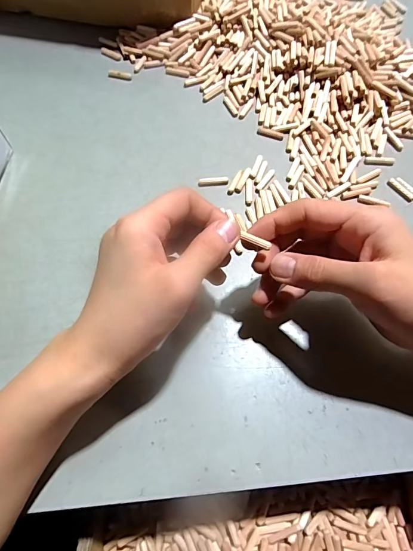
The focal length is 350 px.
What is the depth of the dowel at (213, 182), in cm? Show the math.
Opposite edges: (197, 183), (228, 180)
Real span ~ 3.1 cm
Apparent span = sqrt((228 - 197)**2 + (183 - 180)**2) = 31 px
Depth = focal length * real span / apparent span = 350 * 3.1 / 31 = 35.0 cm
